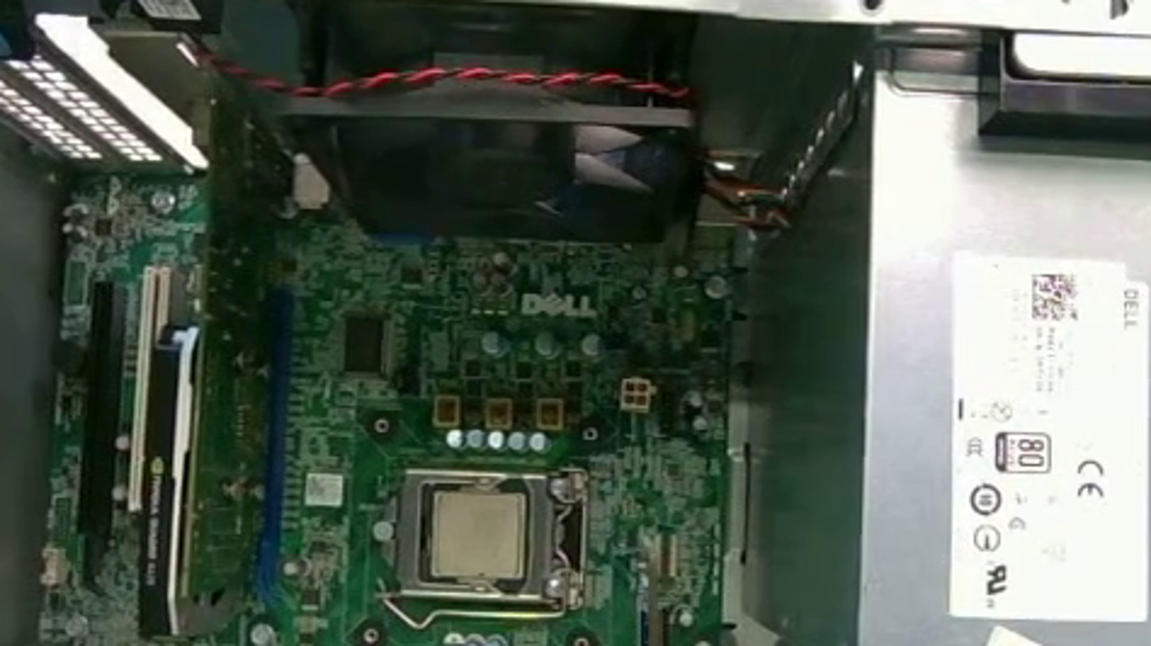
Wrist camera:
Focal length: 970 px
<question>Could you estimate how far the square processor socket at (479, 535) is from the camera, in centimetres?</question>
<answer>Estimated at 33.9 centimetres.</answer>
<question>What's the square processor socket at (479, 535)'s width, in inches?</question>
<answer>1.8 inches or so.</answer>
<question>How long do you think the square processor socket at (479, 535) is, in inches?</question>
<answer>It comes to about 2.6 inches.</answer>
